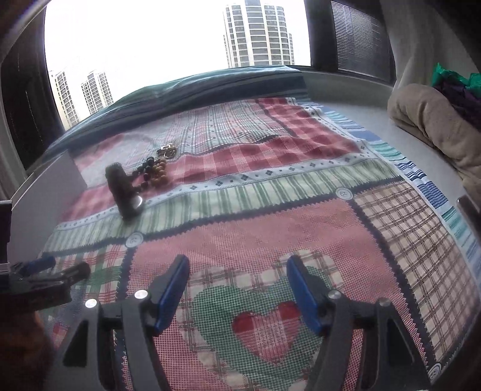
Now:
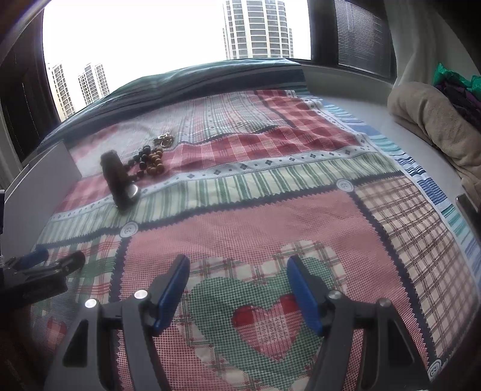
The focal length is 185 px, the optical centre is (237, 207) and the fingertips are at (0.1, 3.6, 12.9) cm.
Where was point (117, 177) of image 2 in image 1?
[121, 189]
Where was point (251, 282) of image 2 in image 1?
[250, 290]
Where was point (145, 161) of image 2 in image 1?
[149, 173]
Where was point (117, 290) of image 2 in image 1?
[123, 298]
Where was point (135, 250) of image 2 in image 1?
[141, 259]
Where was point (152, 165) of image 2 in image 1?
[156, 177]
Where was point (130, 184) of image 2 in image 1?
[135, 196]
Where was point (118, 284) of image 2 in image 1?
[124, 292]
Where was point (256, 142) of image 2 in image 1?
[257, 152]
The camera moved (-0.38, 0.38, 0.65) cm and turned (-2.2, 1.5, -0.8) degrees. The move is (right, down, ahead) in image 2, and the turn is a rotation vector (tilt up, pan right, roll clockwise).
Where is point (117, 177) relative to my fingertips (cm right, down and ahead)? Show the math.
Same point in image 1: (121, 189)
Lens distortion: too large to triangulate
Depth ≈ 18.2 cm
Right of the camera ≈ -14.1 cm
Down from the camera ≈ -3.5 cm
From the fingertips = (right, down, depth) - fingertips = (-14.1, -3.5, 18.2) - (0.1, 3.6, 12.9) = (-14.2, -7.1, 5.3) cm
Between the fingers? no
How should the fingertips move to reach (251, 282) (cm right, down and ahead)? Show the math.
Same point in image 1: (250, 290)
Lens distortion: small
Without the rotation = (250, 290) rotated by (2.2, -1.5, 0.8) degrees = (244, 282)
Disparity in x = 244 - 251 = -7 px, too small to triangulate
Depth ≈ 12.3 cm
Right of the camera ≈ 1.0 cm
Down from the camera ≈ 5.2 cm
From the fingertips = (right, down, depth) - fingertips = (1.0, 5.2, 12.3) - (0.1, 3.6, 12.9) = (0.9, 1.6, -0.6) cm
Between the fingers? maybe
